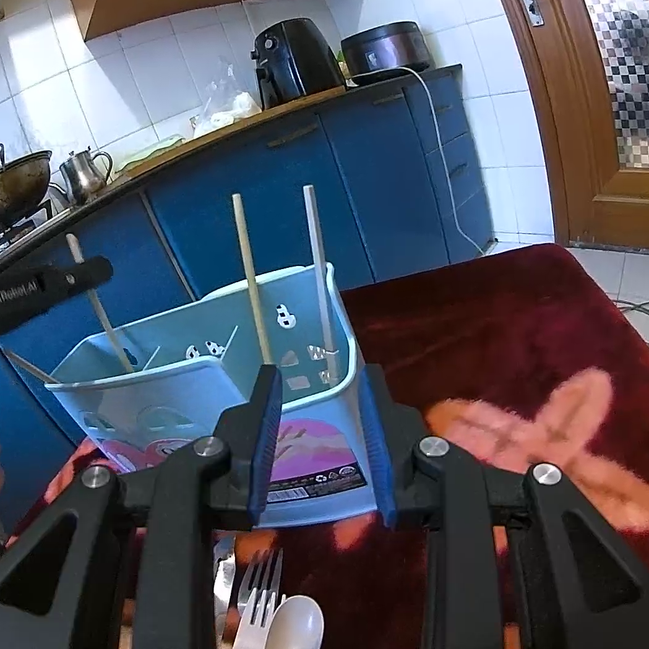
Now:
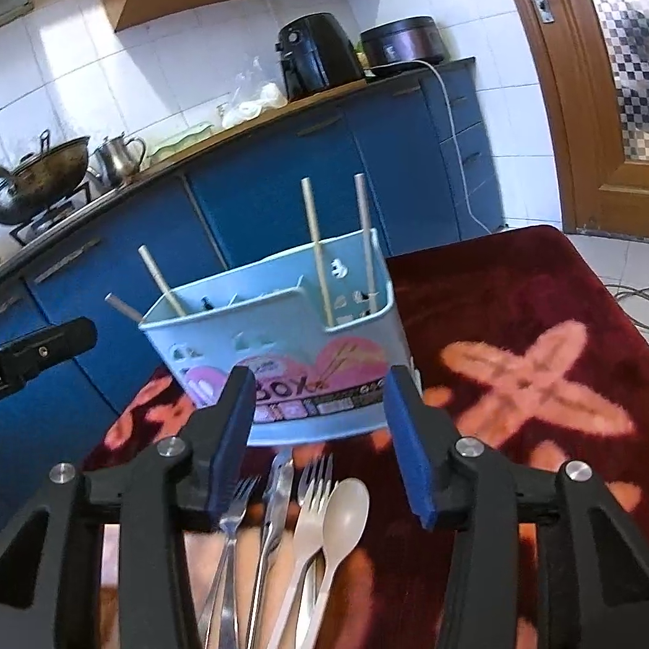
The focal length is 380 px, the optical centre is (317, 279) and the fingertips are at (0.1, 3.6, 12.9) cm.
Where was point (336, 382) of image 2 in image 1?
[281, 471]
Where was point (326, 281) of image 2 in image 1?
[267, 334]
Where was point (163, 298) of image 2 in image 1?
[76, 350]
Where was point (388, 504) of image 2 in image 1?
[346, 629]
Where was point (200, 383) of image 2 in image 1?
[119, 457]
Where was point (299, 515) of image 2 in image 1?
[238, 627]
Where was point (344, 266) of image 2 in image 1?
[292, 314]
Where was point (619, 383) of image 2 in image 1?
out of view
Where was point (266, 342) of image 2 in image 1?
[183, 421]
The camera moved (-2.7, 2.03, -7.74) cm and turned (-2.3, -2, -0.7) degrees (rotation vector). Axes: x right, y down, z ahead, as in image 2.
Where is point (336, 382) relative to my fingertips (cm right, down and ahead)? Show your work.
Same point in image 1: (281, 471)
Lens distortion: too large to triangulate
Depth ≈ 26.5 cm
Right of the camera = (x - centre x) × depth / focal length = (336 - 317) × 26.5 / 380 = 1.3 cm
Down from the camera = (y - centre y) × depth / focal length = (382 - 279) × 26.5 / 380 = 7.2 cm
From the fingertips = (right, down, depth) - fingertips = (1.3, 7.2, 26.5) - (0.1, 3.6, 12.9) = (1.2, 3.6, 13.6) cm
Between the fingers? no
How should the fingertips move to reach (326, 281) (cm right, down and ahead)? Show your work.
Same point in image 1: (267, 334)
Lens distortion: small
Corrected for the turn = (267, 334) rotated by (2.3, 2, 0.7) degrees = (280, 318)
Shift in x = 280 - 326 = -46 px
Pixels from centre = 280 - 317 = -37 px
Depth = (focal length × move right - pixels from centre × move ahead) / shift = (380 × (-2.7) - (-37) × (-7.74)) / (-46) = (-1026 - 286.38) / (-46) = -1312.38 / (-46) = 28.5 cm
Right of the camera = (x - centre x) × depth / focal length = (326 - 317) × 28.5 / 380 = 0.7 cm
Down from the camera = (y - centre y) × depth / focal length = (281 - 279) × 28.5 / 380 = 0.1 cm
From the fingertips = (right, down, depth) - fingertips = (0.7, 0.1, 28.5) - (0.1, 3.6, 12.9) = (0.6, -3.5, 15.6) cm
Between the fingers? no
